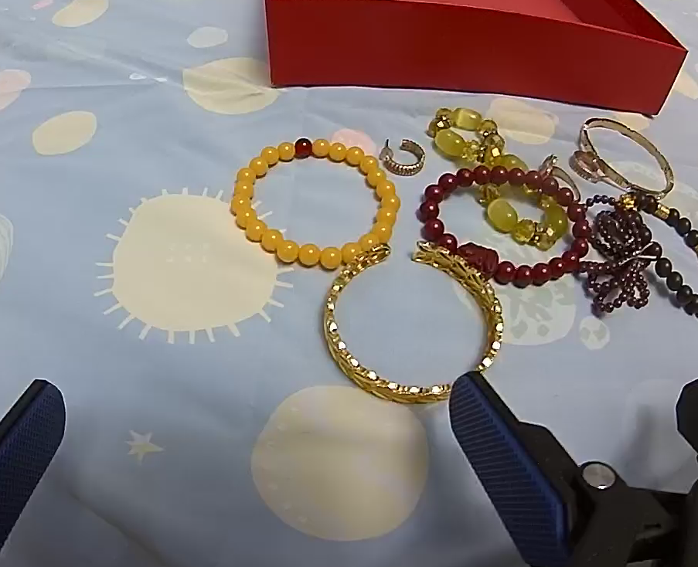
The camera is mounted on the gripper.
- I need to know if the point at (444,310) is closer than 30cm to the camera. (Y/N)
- Y
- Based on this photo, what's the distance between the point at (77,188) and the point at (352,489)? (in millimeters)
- I get 155mm.
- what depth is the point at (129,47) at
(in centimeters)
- Its depth is about 23.0cm.
